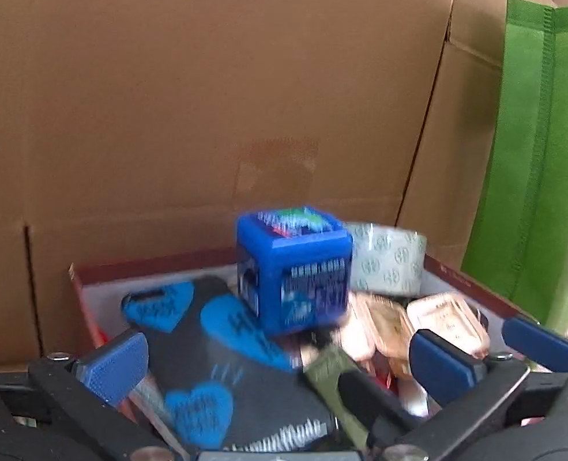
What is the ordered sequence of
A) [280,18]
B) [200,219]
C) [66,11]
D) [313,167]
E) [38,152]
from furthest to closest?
[313,167] → [200,219] → [280,18] → [38,152] → [66,11]

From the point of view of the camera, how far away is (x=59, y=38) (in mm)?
182

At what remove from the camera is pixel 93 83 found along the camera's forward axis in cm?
20.5

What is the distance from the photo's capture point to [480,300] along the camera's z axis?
1.034ft

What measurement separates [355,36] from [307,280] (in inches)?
7.25

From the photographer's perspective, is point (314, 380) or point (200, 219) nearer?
point (314, 380)

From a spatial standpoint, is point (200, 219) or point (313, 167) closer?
point (200, 219)

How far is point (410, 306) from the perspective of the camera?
0.288 m

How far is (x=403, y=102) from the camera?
347 mm

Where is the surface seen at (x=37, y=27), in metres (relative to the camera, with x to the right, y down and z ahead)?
(-0.125, -0.103, 0.173)

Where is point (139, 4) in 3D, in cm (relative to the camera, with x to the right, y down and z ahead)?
(-7.7, -12.2, 19.8)

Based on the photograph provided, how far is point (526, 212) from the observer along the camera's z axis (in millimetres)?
355

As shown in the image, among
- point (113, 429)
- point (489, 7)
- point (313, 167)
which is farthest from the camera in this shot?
point (489, 7)

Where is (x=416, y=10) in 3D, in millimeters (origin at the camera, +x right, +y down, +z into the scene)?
(111, -182, 309)

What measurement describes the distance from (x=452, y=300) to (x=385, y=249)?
0.063 meters

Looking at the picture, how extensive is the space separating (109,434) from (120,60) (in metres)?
0.201

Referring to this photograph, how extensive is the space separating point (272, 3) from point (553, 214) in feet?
0.970

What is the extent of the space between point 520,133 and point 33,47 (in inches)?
15.27

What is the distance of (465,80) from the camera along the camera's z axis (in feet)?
1.251

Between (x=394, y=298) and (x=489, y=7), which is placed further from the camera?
(x=489, y=7)

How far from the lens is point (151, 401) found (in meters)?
0.172

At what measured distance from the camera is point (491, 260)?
1.280ft

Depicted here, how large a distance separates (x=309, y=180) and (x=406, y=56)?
13.5 cm
